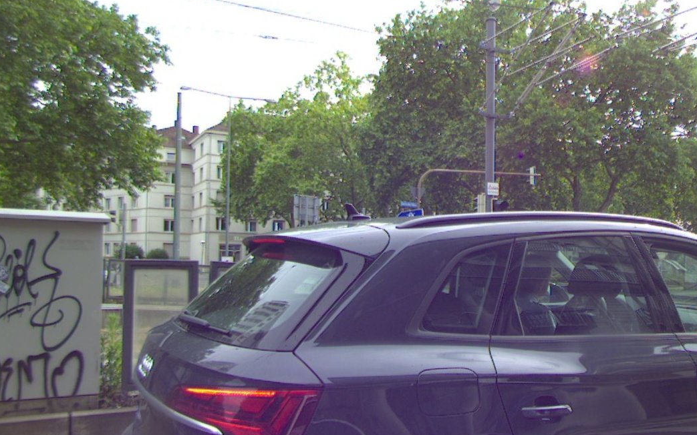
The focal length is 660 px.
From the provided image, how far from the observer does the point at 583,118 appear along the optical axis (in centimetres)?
3542

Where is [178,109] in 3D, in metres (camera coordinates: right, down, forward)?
(-7.95, -4.89, 32.91)

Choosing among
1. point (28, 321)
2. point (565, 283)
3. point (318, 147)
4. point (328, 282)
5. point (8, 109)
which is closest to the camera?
point (328, 282)

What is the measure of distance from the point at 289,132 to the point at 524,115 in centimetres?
2764

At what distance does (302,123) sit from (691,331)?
5648 centimetres

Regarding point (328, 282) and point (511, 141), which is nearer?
point (328, 282)

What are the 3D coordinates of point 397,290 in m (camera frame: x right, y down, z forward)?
(0.17, 0.24, 2.20)

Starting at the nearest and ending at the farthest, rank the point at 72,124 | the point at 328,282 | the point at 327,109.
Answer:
the point at 328,282 < the point at 72,124 < the point at 327,109

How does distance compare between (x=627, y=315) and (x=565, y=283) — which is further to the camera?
(x=565, y=283)

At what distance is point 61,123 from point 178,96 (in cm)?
619

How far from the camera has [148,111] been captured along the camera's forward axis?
3456 cm

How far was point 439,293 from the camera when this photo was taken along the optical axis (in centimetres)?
255

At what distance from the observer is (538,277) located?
3.50 m

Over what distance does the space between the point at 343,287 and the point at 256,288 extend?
109 cm

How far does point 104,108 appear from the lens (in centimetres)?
3349

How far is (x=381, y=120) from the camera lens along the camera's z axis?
46.9m

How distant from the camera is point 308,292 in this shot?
86.3 inches

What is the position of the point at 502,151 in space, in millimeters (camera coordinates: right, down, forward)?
(9289, -3801, 38677)

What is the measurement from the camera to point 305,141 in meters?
55.4

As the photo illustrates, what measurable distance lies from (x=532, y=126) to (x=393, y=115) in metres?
16.3

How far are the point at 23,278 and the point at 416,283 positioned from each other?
3.10 m

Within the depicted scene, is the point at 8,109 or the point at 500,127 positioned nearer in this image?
the point at 8,109

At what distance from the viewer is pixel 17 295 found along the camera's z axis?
4.34 m
